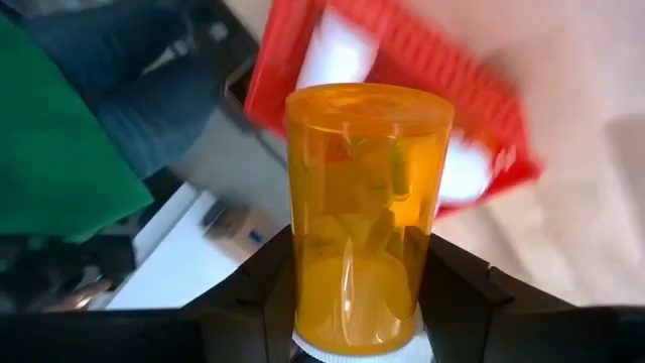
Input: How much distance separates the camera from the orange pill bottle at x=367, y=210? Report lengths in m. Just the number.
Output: 0.076
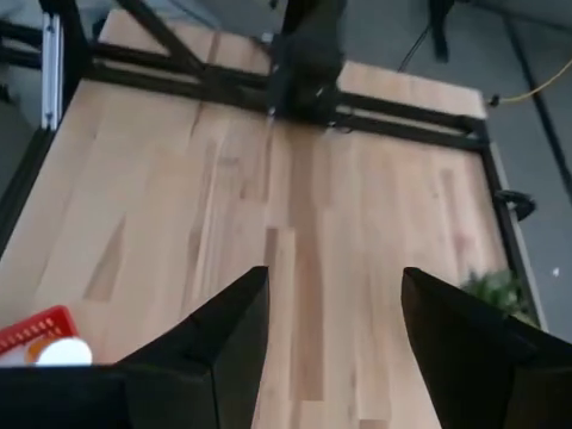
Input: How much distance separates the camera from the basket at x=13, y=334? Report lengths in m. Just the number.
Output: 0.400
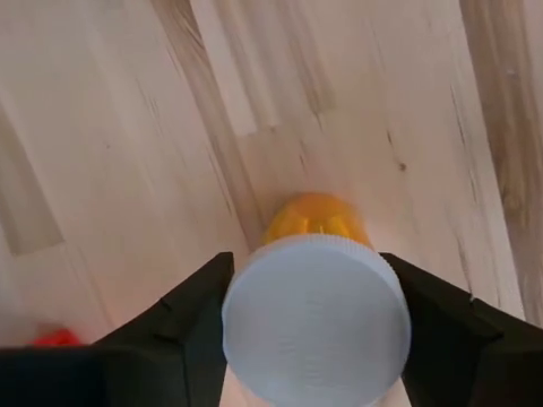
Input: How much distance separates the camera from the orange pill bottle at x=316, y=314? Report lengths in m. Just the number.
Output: 0.082
